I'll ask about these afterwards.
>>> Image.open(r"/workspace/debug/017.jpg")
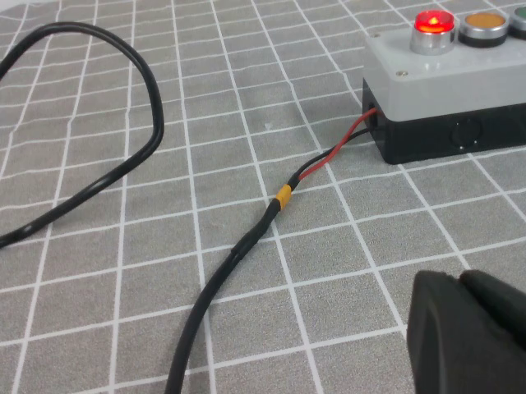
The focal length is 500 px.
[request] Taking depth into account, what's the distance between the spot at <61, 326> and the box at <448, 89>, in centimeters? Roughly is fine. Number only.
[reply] 27
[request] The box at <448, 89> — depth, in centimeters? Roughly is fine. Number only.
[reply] 31
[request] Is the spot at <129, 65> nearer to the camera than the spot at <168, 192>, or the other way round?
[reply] spot at <168, 192>
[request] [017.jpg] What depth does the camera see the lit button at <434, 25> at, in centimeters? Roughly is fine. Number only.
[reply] 31
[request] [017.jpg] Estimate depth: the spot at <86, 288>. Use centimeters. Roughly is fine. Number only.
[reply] 29
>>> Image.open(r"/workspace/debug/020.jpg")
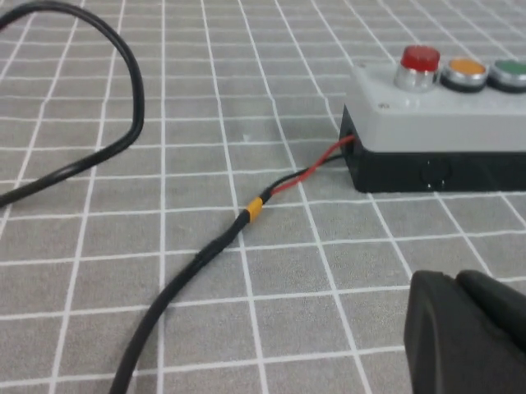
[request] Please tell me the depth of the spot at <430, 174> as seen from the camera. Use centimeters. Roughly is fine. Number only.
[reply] 35
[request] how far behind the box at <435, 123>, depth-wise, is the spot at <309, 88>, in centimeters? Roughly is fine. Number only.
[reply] 16
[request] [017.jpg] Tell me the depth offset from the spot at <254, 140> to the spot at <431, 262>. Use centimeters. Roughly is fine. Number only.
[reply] -11
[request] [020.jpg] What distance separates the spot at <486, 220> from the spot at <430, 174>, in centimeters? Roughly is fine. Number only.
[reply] 5
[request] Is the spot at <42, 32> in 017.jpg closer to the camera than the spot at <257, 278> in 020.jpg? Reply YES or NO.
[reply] NO
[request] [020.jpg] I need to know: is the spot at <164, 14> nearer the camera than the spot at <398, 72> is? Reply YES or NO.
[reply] NO
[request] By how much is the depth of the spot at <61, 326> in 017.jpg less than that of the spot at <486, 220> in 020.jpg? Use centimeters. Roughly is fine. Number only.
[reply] 6
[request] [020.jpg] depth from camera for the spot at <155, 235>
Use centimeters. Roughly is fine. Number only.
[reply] 31
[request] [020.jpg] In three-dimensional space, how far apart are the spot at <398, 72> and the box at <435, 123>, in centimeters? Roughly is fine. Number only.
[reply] 4
